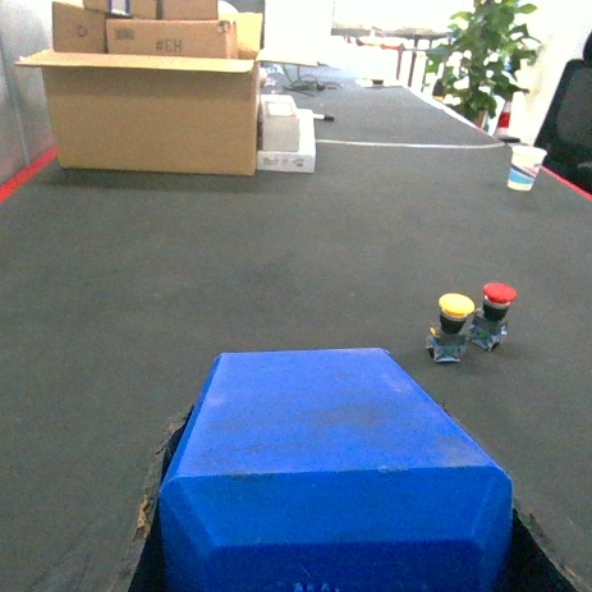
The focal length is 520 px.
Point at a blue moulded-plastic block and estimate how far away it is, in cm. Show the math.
Location: (325, 491)
Endpoints: (164, 481), (509, 481)
Size in pixels = 509 - 164 = 345 px
Physical size ≈ 4.7 cm
Depth = focal length * physical size / size in pixels = 520 * 4.7 / 345 = 7.1 cm
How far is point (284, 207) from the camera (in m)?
1.057
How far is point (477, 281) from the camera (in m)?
0.815
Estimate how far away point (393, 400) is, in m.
0.089
